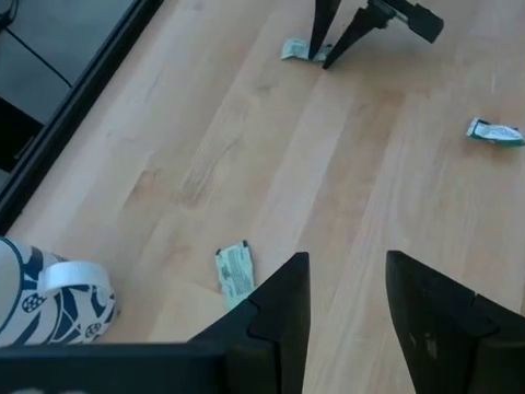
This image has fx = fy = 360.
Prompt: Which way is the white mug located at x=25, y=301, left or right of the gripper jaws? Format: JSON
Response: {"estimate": "left"}

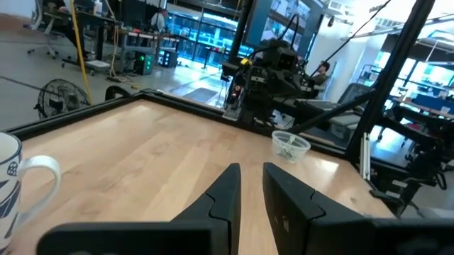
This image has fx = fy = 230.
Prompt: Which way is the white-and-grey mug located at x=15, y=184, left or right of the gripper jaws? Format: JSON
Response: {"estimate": "left"}

